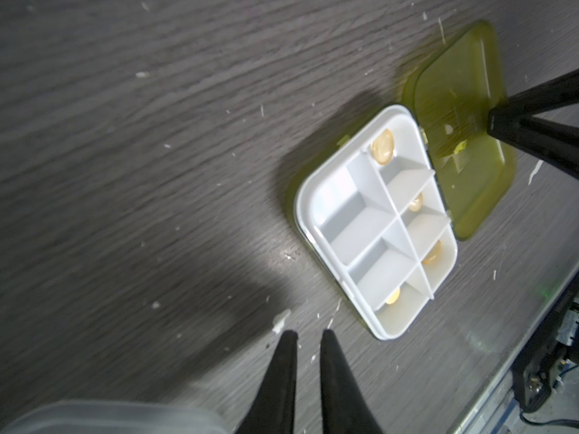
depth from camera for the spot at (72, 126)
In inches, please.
about 2.6 inches
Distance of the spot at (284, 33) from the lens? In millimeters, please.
about 84 millimeters
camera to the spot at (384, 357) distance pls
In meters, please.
about 0.143 meters
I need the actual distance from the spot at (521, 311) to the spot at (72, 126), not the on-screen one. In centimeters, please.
about 33.6 centimeters
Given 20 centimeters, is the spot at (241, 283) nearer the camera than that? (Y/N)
Y
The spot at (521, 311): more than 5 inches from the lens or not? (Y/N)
Y
